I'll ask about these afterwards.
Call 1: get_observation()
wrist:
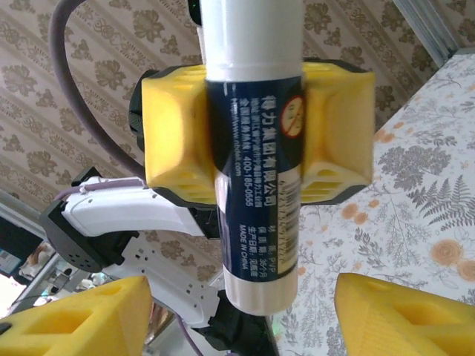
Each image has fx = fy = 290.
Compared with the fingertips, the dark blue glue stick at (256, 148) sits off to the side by 3 mm right.
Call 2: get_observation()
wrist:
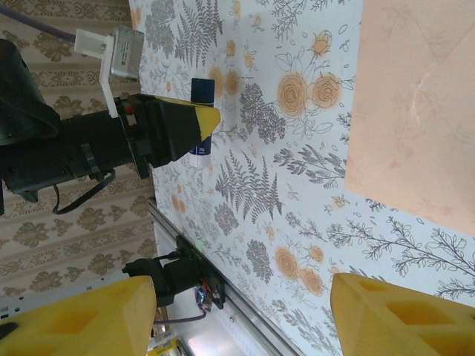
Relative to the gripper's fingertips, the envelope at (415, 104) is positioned 114 mm right, 36 mm up and 119 mm forward.
